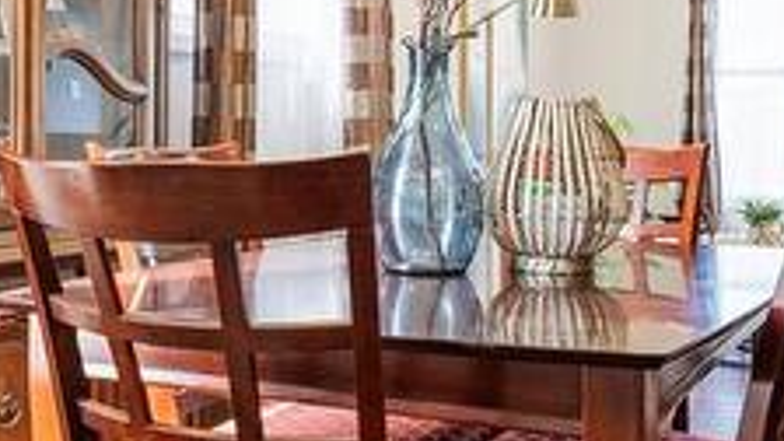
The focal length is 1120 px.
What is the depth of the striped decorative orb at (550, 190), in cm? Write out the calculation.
Endpoints: (556, 95), (556, 284)
Real span ≈ 30.0 cm
Apparent span = 284 - 95 = 189 px
Depth = focal length × real span / apparent span = 1120 × 30.0 / 189 = 177.8 cm
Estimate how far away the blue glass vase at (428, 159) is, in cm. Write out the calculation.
Endpoints: (430, 42), (428, 277)
Real span ≈ 38.7 cm
Apparent span = √((430 - 428)² + (277 - 42)²) = 235 px
Depth = focal length × real span / apparent span = 1120 × 38.7 / 235 = 184.4 cm
